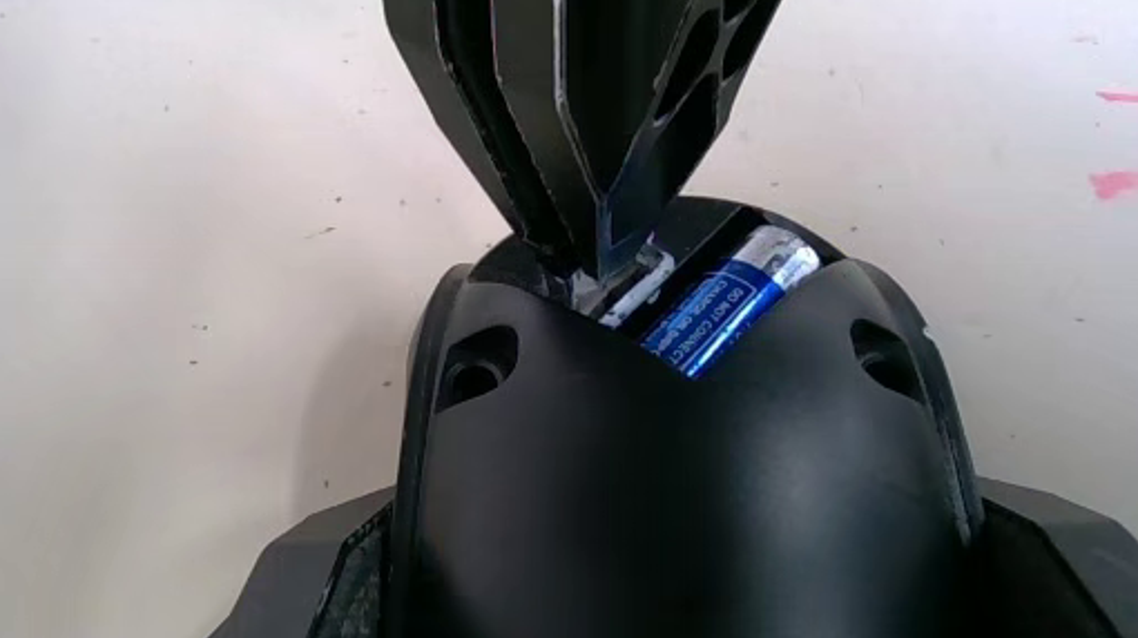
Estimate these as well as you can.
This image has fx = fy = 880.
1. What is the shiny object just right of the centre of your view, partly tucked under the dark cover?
It is a blue and silver battery.
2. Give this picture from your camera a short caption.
Battery in a black device
3. Let me know the length of the blue battery at (715, 306). Use inches. Digits only.
0.8
4. Tell me the distance between the camera and the blue battery at (715, 306). Use inches. Digits only.
3.9
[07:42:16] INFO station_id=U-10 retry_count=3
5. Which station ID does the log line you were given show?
The log line shows station ID U-10.
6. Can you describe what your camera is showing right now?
A blue and silver battery sits in an opening in a black plastic device, with a dark angular piece above it and a pale, speckled surface behind.
